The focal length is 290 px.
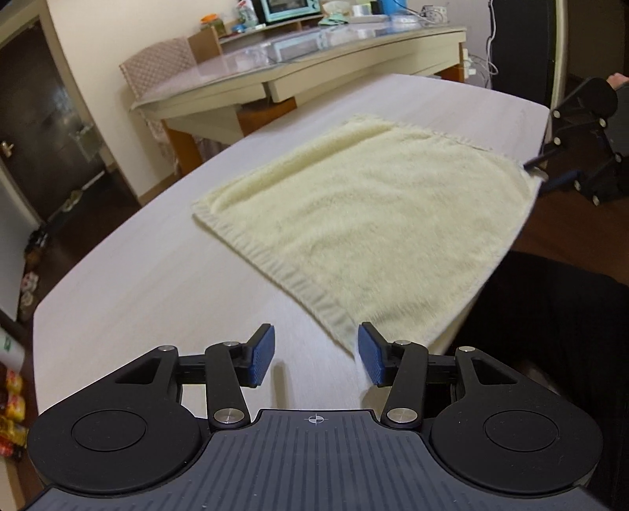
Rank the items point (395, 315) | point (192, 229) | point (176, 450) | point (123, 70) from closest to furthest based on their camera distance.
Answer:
point (176, 450), point (395, 315), point (192, 229), point (123, 70)

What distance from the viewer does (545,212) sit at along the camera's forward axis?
101.4cm

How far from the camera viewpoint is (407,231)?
0.224m

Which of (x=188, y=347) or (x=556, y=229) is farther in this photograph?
(x=556, y=229)

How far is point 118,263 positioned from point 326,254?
0.242m

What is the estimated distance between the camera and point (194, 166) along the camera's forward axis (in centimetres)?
102.7

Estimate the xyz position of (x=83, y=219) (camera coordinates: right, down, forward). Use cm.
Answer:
(-197.2, -33.9, 191.2)

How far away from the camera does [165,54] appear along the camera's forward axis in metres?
1.212

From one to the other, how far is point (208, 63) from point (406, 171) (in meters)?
0.908

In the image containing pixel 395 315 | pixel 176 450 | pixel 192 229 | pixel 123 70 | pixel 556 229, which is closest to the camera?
pixel 176 450

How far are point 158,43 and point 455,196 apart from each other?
1.805 meters

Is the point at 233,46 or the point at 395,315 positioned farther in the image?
the point at 233,46

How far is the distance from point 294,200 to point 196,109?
1.180 ft

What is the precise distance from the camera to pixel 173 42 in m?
1.207

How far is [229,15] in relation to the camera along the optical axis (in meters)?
1.351

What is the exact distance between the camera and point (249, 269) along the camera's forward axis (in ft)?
0.765

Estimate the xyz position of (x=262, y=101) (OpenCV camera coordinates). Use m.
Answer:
(-0.093, -0.281, 0.462)

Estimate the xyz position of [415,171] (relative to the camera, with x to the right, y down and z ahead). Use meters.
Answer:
(0.101, -0.089, 0.276)

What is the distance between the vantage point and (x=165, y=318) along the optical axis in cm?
21.6

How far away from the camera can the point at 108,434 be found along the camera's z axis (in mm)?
41

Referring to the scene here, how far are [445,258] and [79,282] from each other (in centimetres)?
40.2

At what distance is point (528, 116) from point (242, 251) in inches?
18.27

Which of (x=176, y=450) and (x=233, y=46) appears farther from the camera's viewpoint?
(x=233, y=46)
